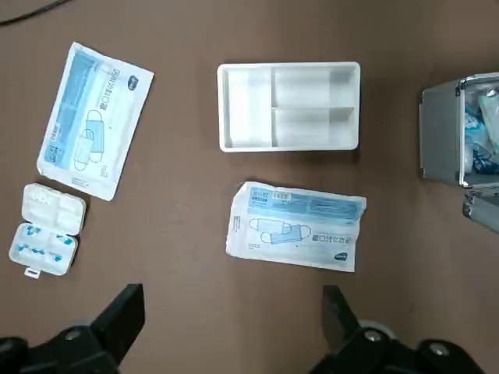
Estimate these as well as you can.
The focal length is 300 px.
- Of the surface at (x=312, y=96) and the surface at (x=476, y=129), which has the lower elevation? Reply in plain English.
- The surface at (x=312, y=96) is lower.
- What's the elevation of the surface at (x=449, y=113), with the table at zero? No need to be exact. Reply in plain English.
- Its height is 9 centimetres.
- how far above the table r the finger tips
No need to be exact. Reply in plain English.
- The drop is 41 centimetres.
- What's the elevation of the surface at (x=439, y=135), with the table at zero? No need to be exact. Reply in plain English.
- It's 7 centimetres up.
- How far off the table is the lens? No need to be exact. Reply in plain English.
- The camera is at 55 centimetres.
